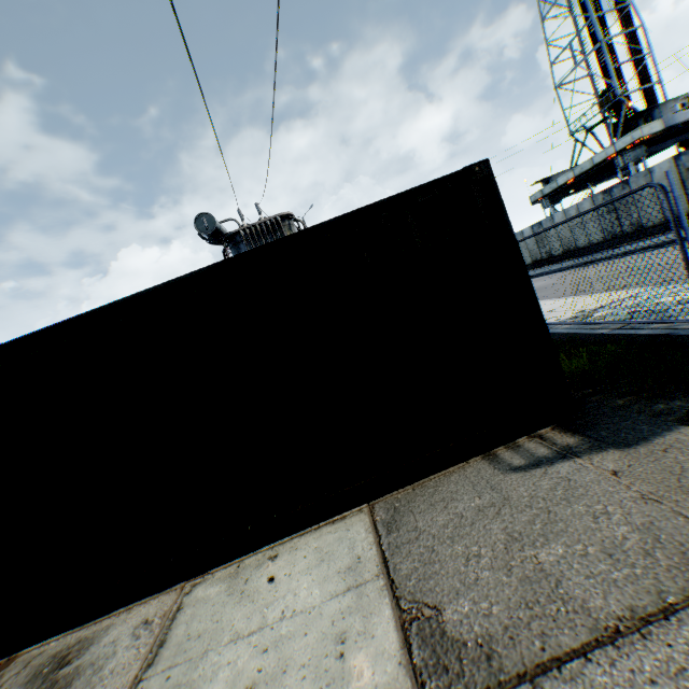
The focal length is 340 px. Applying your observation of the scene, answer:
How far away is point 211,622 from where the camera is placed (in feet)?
9.57

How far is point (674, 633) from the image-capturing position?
1646 millimetres

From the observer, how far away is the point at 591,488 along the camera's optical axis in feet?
9.00

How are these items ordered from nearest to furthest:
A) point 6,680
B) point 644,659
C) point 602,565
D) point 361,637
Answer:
point 644,659
point 602,565
point 361,637
point 6,680

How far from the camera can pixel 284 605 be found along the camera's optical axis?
2.79 meters

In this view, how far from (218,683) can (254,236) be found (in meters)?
12.0

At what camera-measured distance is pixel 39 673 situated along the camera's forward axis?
10.3 feet

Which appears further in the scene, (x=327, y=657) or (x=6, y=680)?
(x=6, y=680)

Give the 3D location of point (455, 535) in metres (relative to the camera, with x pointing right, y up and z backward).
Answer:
(0.91, -1.56, -2.81)

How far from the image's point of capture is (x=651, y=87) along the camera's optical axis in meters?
30.4

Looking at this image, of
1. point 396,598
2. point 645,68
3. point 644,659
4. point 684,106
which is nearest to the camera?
point 644,659

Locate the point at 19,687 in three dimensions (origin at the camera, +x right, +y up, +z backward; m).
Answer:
(-2.88, -3.04, -3.05)

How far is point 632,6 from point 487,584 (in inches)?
1808

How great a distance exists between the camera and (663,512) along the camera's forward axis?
2.29 metres

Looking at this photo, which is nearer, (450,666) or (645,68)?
(450,666)

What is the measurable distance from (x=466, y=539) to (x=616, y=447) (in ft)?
5.42

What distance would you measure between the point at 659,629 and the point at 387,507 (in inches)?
86.6

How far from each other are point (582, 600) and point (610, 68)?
41.7 m

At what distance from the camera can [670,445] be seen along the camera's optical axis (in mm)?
2871

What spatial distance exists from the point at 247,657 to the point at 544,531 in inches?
91.1

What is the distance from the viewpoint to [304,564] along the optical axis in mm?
3189

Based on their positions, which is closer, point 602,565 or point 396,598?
point 602,565

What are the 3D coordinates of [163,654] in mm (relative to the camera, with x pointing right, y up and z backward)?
(-1466, -2501, -2783)
